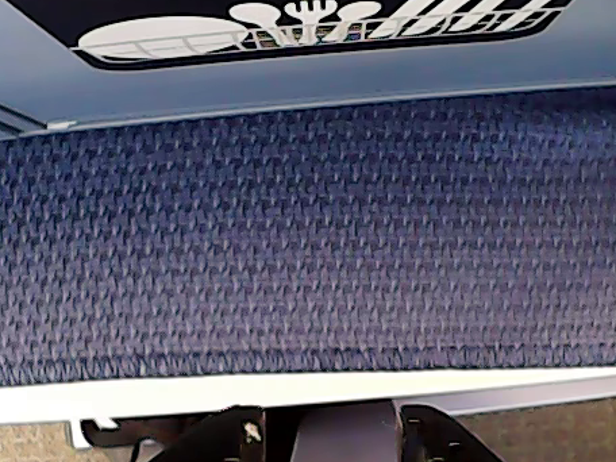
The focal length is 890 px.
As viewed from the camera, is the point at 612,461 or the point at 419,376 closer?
the point at 419,376

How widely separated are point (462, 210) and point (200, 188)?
0.096 meters

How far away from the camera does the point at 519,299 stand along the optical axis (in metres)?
0.327

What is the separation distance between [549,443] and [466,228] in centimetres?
86.4

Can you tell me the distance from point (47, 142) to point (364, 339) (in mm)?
137

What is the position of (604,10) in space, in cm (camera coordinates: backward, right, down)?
(-23.4, 8.0, -6.0)

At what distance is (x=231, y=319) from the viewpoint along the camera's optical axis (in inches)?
12.89

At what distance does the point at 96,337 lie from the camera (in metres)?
0.329

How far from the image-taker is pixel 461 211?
0.323 meters

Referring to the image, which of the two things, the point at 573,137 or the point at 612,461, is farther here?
the point at 612,461

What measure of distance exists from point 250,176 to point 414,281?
0.071 m

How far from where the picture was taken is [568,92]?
1.052ft

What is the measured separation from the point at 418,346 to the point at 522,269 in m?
0.048

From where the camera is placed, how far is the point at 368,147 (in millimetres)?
321

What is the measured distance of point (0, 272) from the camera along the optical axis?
326 mm

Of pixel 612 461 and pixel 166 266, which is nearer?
pixel 166 266

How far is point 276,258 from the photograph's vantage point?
0.325 metres

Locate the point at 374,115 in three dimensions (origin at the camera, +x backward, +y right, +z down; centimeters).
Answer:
(-32.1, 2.4, -4.2)

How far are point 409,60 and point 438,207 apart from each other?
0.068 meters

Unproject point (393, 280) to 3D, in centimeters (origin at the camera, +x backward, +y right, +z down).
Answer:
(-32.6, 3.1, 1.8)

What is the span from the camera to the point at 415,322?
12.91 inches
